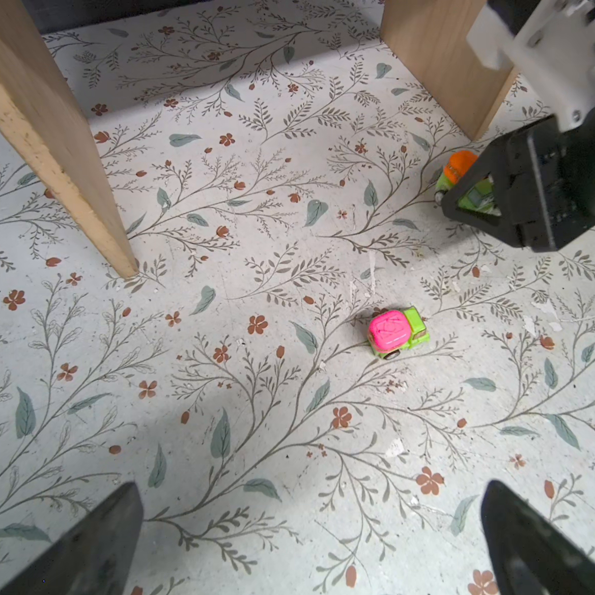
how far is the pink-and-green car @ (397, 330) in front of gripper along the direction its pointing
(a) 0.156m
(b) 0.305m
(a)
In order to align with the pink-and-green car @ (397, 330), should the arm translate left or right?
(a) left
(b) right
(b)
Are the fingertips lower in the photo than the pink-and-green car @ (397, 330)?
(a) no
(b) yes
(b)
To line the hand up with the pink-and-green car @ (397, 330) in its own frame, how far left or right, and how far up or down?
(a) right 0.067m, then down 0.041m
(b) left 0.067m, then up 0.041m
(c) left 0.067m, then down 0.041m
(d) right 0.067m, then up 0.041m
(a)
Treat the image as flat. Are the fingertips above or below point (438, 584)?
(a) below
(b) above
(b)
